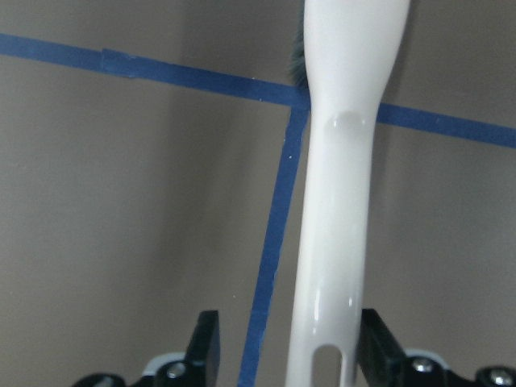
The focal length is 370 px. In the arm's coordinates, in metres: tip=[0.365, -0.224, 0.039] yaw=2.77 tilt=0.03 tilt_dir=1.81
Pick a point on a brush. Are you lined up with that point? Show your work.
Brush: pixel (351, 36)
Where the gripper would land: (287, 329)
Offset right in the picture ≈ 0.024 m
Offset up in the picture ≈ 0.115 m
Picture right, in the arm's axes = (cos(yaw), sin(yaw)) = (cos(2.77), sin(2.77)) = (-0.932, 0.363)
Picture up, in the arm's axes = (-sin(yaw), cos(yaw)) = (-0.363, -0.932)
Move = offset right × picture right + offset up × picture up = 0.024 × (-0.932, 0.363) + 0.115 × (-0.363, -0.932) = (-0.064, -0.098) m
New position = tip + move = (0.365, -0.224) + (-0.064, -0.098) = (0.301, -0.322) m
Distance to move = √((-0.064)² + (-0.098)²) = 0.117 m
Lined up (within 0.02 m)? 0.117 ≥ 0.02, so no
